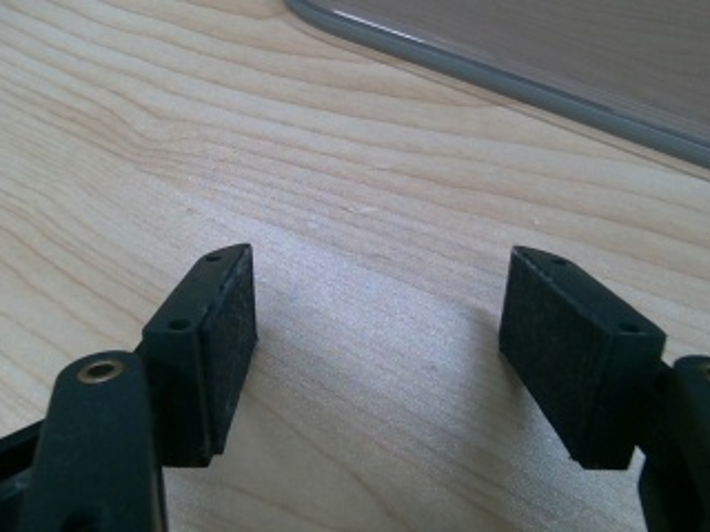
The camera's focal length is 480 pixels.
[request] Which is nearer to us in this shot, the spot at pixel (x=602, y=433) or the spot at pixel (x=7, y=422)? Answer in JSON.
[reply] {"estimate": "spot at pixel (x=602, y=433)"}
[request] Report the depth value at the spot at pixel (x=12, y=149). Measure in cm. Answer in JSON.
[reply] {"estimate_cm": 13.1}
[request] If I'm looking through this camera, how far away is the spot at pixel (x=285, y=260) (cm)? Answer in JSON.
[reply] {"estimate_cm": 11.6}
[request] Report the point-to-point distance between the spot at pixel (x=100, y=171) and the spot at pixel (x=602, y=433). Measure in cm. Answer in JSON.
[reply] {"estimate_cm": 12.9}
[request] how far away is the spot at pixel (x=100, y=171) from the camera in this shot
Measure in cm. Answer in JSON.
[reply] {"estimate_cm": 12.7}
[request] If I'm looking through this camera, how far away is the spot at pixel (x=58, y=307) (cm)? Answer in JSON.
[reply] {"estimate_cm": 10.8}
